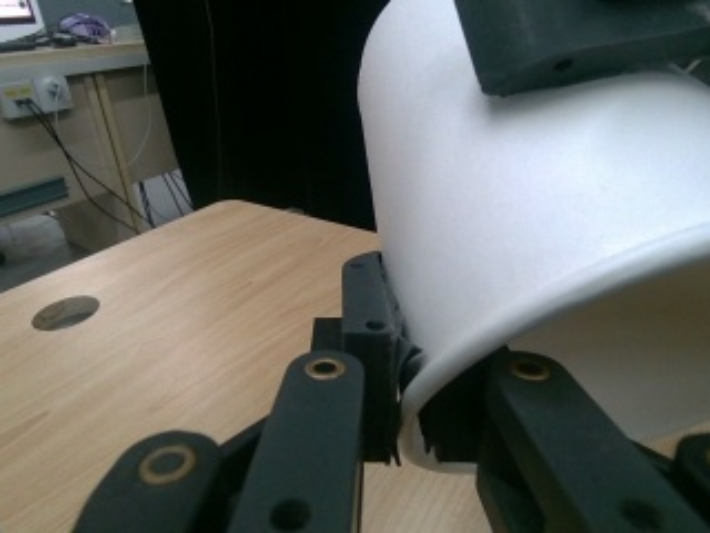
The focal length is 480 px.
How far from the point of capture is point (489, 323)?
70mm

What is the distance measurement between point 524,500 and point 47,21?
2.183m

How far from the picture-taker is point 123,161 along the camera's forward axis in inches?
58.75

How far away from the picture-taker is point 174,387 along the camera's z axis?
0.300 meters

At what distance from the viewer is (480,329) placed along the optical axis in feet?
0.231

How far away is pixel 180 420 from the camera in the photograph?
0.902 feet

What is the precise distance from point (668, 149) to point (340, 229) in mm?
433

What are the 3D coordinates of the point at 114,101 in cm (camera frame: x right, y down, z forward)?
(-72.1, -49.5, 142.2)

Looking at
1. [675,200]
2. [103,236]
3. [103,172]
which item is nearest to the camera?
[675,200]

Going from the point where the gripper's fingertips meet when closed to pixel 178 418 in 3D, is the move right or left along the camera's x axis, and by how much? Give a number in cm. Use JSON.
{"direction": "left", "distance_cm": 11.0}

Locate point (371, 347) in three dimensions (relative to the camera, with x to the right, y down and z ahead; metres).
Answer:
(0.003, 0.013, 0.080)

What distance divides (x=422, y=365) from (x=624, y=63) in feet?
0.195

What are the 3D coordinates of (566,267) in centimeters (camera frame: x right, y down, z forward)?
(2.8, 0.0, 6.5)

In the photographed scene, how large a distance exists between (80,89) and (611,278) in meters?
1.596

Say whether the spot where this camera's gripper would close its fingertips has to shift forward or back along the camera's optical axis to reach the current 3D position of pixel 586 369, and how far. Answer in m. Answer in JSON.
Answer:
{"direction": "forward", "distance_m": 0.050}

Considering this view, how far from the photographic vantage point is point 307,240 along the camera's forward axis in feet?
1.571

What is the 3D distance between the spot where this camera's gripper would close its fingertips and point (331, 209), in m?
1.246

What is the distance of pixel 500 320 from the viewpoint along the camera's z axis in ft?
0.224

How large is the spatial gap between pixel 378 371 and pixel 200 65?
4.494ft

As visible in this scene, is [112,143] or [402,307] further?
[112,143]

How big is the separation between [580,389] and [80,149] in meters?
1.605

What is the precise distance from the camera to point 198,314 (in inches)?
14.68

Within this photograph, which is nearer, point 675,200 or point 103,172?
point 675,200

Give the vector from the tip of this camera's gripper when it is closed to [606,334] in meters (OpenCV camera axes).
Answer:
(0.076, 0.021, 0.049)

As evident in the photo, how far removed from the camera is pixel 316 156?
1293mm

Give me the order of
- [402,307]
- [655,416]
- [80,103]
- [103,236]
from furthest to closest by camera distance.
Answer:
[103,236]
[80,103]
[655,416]
[402,307]

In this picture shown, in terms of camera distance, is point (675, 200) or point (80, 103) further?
point (80, 103)
